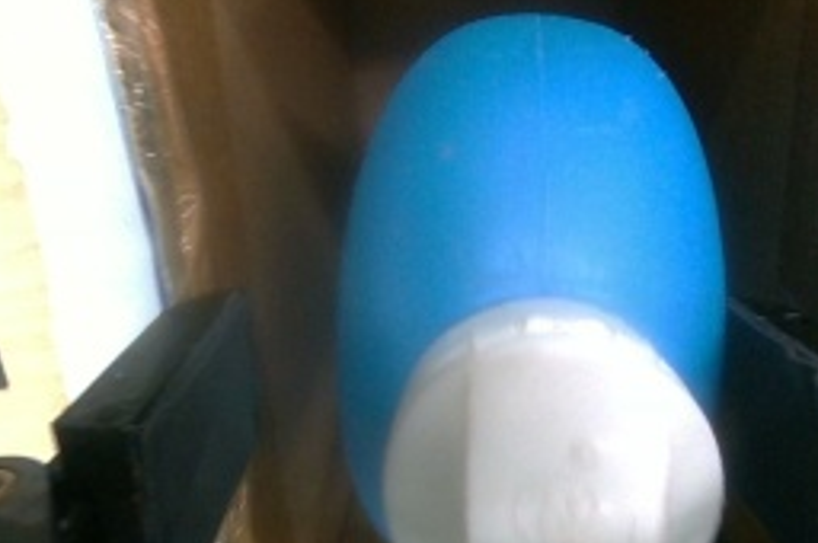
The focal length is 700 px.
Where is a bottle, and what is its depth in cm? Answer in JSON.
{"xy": [532, 305], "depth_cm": 6.0}
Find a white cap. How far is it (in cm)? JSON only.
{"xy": [554, 467], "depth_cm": 5.2}
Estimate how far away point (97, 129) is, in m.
0.256
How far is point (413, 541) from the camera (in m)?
0.060
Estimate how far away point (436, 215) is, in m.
0.072
